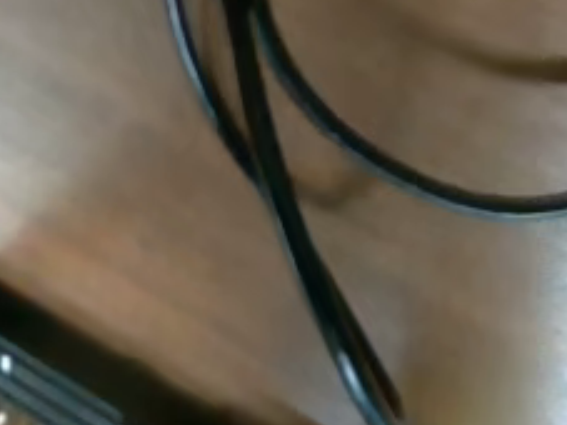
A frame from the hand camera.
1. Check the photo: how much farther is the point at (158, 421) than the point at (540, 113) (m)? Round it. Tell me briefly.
With the point at (540, 113) set to zero depth, the point at (158, 421) sits at 0.15m.
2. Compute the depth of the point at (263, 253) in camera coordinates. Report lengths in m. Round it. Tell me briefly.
Measured from the camera, the point at (263, 253) is 0.28m away.
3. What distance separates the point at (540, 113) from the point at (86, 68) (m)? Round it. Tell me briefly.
The segment joining the point at (540, 113) and the point at (86, 68) has a length of 0.14m.
